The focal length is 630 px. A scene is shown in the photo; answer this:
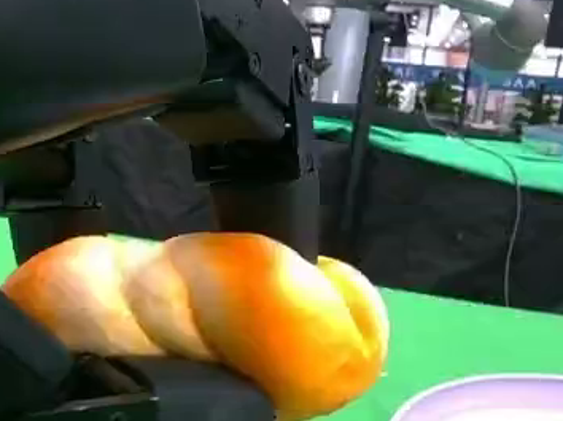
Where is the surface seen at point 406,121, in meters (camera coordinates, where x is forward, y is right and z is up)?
(1.244, 0.235, 0.169)

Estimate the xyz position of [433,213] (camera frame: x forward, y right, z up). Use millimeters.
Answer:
(935, 217, -6)

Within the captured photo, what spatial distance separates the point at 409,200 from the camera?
3.071ft

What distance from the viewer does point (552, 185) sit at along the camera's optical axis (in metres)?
0.908

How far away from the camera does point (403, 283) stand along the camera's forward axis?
962 millimetres

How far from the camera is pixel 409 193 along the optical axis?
0.933m

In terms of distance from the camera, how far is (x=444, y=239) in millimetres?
940

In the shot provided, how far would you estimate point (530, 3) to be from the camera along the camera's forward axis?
1.571m

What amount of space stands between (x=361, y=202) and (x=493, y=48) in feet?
3.001

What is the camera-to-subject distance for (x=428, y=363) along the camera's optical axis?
1.168ft

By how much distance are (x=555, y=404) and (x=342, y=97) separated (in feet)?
4.676

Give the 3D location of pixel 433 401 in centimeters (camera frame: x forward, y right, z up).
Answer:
(26.7, 6.4, -8.1)

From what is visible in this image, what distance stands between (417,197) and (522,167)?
6.04 inches

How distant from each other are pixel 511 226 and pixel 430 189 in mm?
124

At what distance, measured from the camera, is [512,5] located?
154.3 centimetres

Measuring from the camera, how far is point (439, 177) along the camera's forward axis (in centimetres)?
92.4
